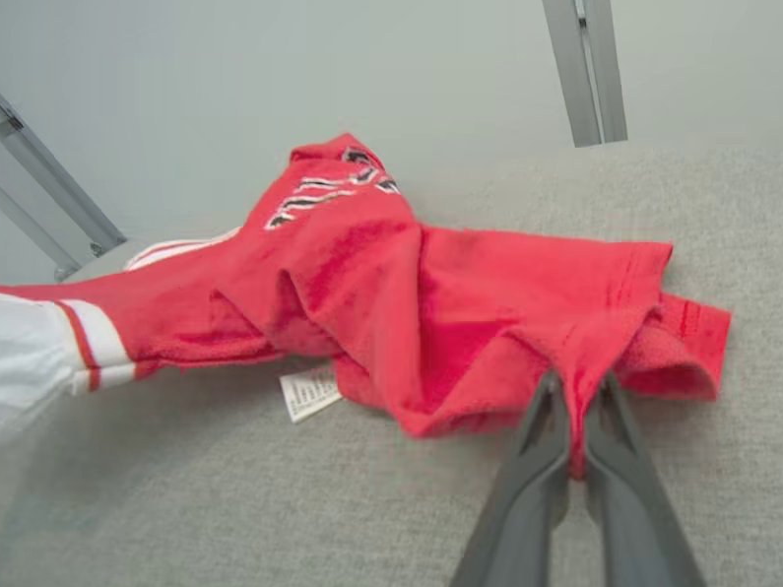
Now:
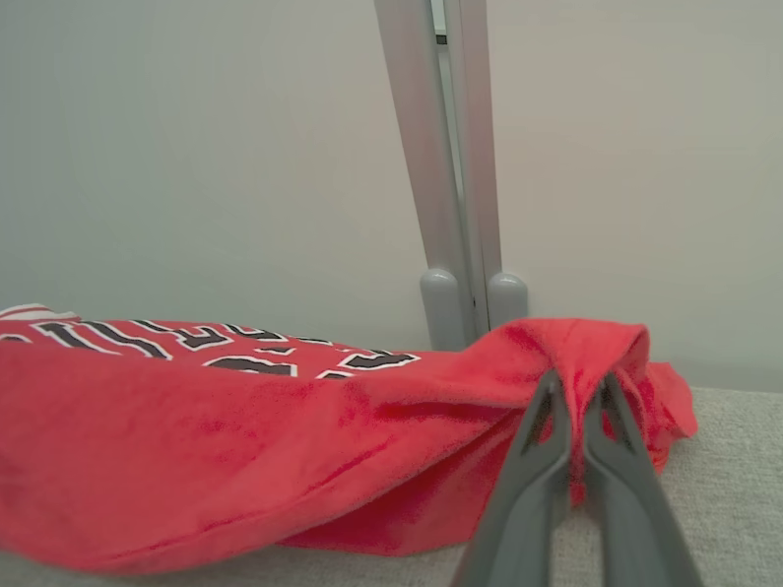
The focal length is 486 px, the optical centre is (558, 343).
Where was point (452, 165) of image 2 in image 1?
[591, 52]
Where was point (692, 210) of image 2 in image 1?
[769, 39]
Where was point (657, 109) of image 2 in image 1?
out of view
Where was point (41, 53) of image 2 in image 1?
[327, 39]
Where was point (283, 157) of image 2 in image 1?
[479, 75]
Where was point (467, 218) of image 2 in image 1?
[604, 90]
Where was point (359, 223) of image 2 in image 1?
[530, 113]
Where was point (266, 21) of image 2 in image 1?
out of view
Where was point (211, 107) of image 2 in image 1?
[433, 51]
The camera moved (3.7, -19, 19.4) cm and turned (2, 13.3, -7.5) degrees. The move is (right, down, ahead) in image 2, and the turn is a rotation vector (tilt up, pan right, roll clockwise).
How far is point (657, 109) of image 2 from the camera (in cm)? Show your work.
Match in image 1: out of view, so can't triangulate
Estimated depth ≈ 36.0 cm
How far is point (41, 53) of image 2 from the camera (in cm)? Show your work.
Match in image 1: (327, 39)
Lens distortion: too large to triangulate
Estimated depth ≈ 37.4 cm
